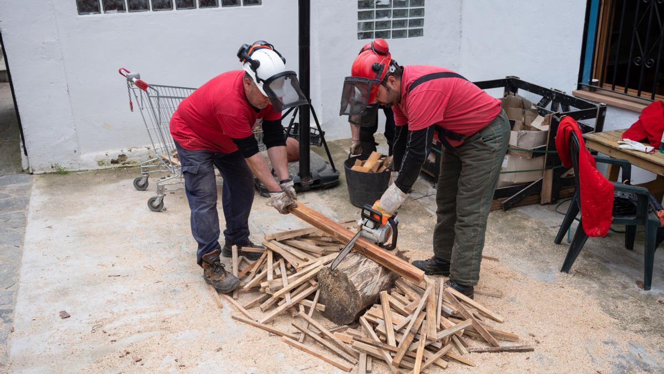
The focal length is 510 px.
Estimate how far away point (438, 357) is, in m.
3.395
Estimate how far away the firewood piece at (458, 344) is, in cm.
355.9
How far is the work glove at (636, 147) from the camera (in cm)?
462.1
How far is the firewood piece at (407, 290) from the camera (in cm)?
391.2
